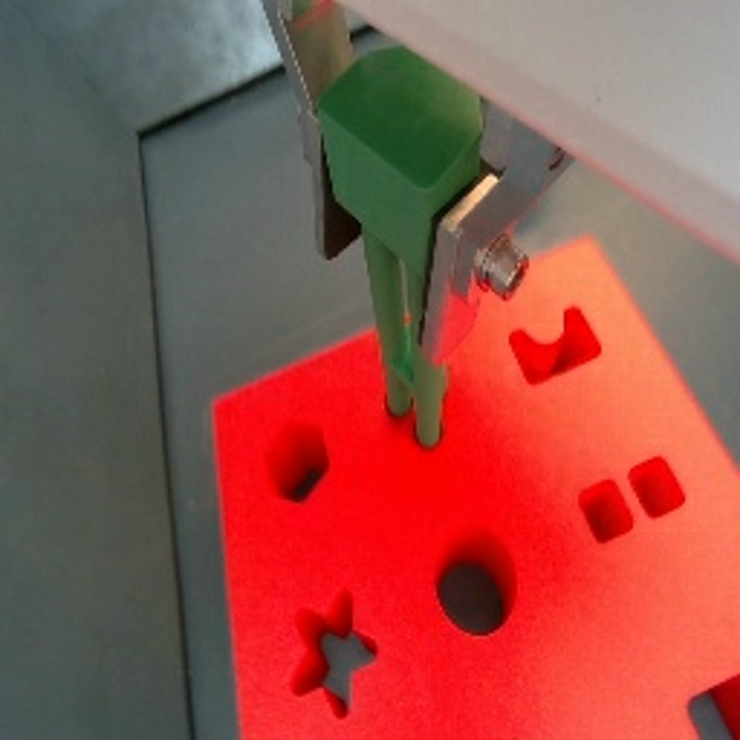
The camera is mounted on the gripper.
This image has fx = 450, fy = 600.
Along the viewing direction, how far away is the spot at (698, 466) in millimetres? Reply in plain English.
The camera depth at the spot at (698, 466) is 200 millimeters.

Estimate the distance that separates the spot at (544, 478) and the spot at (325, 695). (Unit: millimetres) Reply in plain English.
The segment joining the spot at (544, 478) and the spot at (325, 695) has a length of 121 millimeters.

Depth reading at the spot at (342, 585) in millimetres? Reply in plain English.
From the viewpoint of this photo, the spot at (342, 585) is 203 millimeters away.

